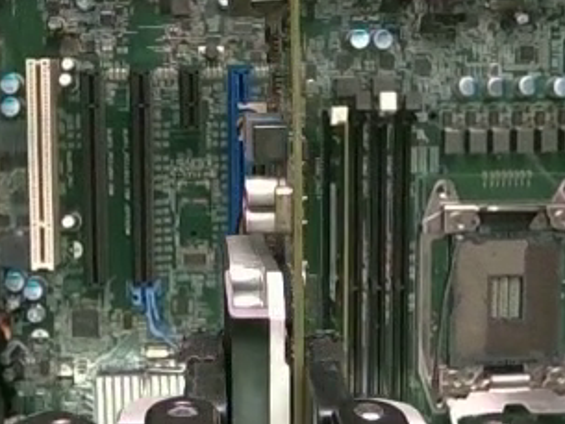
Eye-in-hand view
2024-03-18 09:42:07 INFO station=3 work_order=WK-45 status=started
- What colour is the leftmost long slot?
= Cream white
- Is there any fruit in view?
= No
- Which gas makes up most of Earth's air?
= Nitrogen
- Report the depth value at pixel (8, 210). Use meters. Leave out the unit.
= 0.297
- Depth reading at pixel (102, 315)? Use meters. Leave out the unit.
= 0.311
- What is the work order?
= WK-45
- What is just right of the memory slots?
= The CPU socket
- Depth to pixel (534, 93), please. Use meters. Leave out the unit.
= 0.311
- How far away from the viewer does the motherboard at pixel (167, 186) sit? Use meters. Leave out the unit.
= 0.305
